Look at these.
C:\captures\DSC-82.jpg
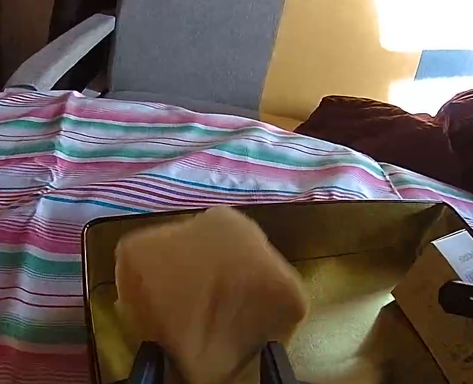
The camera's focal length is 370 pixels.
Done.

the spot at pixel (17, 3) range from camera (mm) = 956
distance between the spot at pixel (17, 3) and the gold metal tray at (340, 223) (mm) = 1239
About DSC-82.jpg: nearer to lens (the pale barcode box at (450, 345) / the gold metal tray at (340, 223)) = pale barcode box
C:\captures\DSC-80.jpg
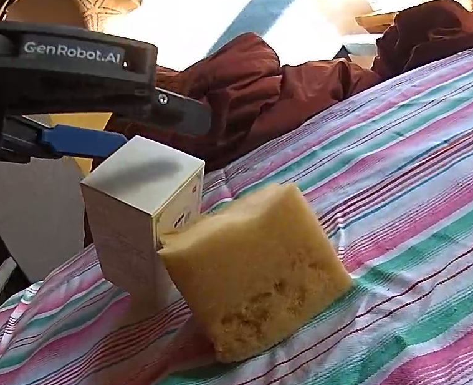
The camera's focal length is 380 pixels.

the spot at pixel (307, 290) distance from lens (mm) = 160
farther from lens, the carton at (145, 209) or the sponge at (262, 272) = carton
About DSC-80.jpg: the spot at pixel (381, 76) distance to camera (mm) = 494
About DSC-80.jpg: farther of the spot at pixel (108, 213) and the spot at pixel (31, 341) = spot at pixel (31, 341)
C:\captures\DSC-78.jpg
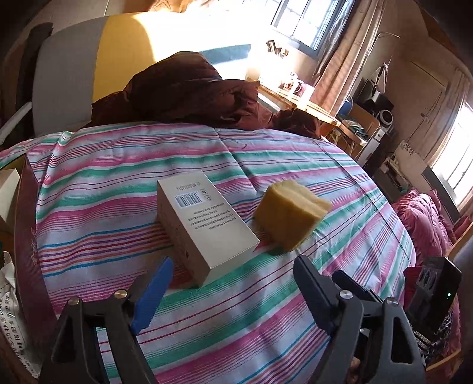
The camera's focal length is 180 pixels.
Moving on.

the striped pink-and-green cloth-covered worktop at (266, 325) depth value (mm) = 143
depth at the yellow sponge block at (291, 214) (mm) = 190
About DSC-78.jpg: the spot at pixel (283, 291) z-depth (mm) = 175
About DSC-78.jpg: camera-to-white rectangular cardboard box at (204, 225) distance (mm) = 143
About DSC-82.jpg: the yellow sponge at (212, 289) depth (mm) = 121
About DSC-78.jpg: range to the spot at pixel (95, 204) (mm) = 165
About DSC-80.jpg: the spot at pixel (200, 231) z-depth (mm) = 157
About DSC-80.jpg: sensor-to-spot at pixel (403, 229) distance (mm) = 191
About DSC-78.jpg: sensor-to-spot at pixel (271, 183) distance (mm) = 298
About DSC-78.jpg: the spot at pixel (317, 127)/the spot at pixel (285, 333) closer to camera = spot at pixel (285, 333)
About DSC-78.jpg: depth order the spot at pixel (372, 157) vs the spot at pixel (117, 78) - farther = spot at pixel (372, 157)
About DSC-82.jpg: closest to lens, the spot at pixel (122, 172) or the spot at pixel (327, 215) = spot at pixel (327, 215)
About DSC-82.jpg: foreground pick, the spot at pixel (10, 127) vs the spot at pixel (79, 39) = spot at pixel (10, 127)
